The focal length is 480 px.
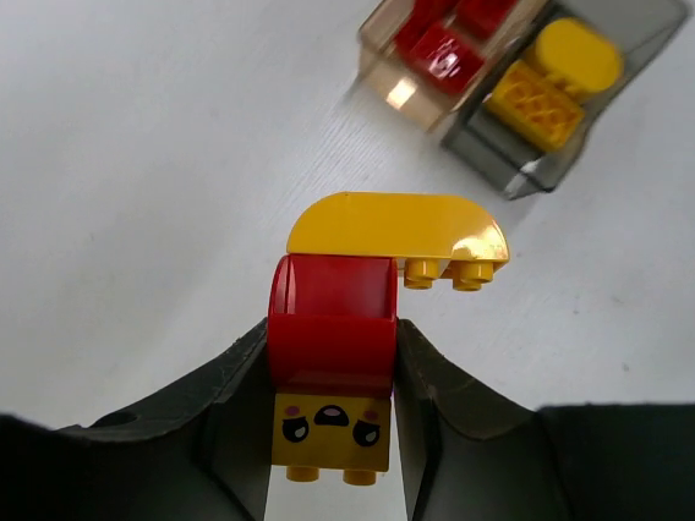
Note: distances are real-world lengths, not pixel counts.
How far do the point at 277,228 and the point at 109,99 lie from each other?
0.503 feet

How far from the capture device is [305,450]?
122 millimetres

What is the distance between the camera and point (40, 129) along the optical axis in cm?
34.9

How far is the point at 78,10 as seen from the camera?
353mm

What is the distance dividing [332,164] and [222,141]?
8.3 centimetres

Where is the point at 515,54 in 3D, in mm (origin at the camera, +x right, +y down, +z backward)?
(123, -150, -351)

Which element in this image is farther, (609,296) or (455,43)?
(609,296)

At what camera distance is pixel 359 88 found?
14.24 inches

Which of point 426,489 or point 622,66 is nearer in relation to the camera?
point 426,489

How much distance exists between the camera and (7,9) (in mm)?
350

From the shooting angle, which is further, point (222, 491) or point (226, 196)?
point (226, 196)

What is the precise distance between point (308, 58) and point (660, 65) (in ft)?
0.903

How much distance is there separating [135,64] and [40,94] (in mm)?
71

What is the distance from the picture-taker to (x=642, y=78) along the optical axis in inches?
14.71

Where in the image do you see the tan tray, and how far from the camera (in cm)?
[387,94], 36.3 cm

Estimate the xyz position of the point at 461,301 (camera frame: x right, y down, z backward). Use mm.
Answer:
(87, 31, -361)

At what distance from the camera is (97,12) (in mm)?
353

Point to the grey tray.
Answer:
(534, 171)

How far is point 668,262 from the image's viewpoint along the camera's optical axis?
37.1cm
